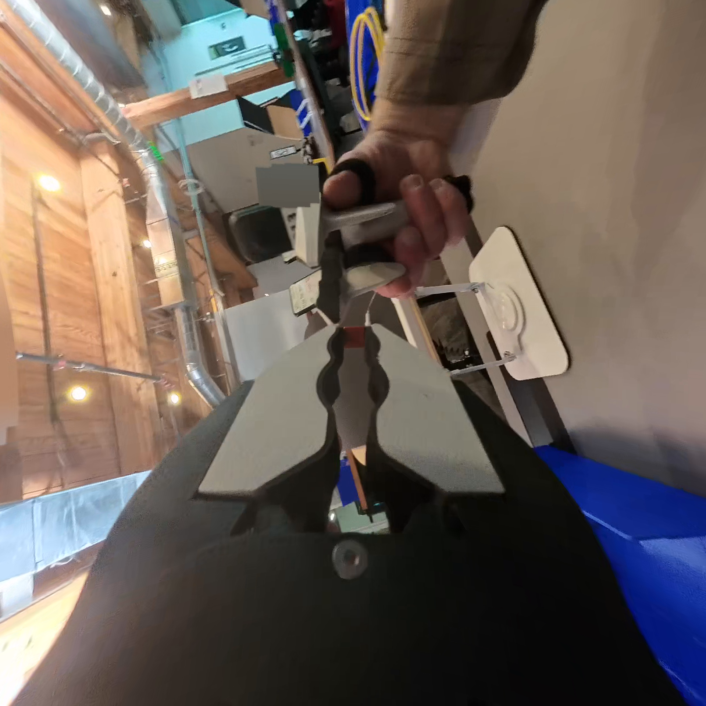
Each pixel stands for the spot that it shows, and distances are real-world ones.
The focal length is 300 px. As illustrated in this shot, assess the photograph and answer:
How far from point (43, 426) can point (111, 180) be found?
2.92 metres

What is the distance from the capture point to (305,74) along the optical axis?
217.6 centimetres

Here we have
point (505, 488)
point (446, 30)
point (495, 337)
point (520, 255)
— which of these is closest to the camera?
point (505, 488)

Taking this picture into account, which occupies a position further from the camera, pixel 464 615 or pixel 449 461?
pixel 449 461

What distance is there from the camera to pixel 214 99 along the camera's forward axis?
3668 mm

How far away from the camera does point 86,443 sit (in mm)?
2612

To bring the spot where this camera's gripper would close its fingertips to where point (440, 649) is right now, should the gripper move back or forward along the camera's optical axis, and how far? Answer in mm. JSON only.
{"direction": "back", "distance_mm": 103}

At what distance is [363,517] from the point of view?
401.1 cm

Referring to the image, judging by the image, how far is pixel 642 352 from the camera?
28.5cm

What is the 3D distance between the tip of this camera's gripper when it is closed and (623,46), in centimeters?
31.2

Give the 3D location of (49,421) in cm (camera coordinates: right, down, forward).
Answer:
(-243.1, 54.6, 237.2)

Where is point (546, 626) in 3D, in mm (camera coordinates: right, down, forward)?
(27, 39, 42)

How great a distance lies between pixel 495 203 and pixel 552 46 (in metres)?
0.17

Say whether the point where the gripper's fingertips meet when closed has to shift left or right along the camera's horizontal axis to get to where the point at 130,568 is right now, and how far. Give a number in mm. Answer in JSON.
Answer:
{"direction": "left", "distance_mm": 39}

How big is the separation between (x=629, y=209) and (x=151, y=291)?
15.957 ft

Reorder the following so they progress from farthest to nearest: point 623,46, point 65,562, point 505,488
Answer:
point 65,562
point 623,46
point 505,488

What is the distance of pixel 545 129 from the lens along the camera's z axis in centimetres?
31.3

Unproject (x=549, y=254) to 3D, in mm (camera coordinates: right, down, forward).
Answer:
(240, -120, 362)

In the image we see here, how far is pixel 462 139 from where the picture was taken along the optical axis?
46.2 cm

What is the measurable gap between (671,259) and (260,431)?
1.098ft

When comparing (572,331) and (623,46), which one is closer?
(623,46)

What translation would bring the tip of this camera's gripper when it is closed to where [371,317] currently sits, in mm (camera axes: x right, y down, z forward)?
(32, -49, 362)

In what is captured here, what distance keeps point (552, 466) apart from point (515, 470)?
1.418 feet

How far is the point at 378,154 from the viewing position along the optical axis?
21.6 centimetres

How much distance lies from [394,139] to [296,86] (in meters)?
3.59

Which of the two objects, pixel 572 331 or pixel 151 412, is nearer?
pixel 572 331

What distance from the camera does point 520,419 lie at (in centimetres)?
55.8
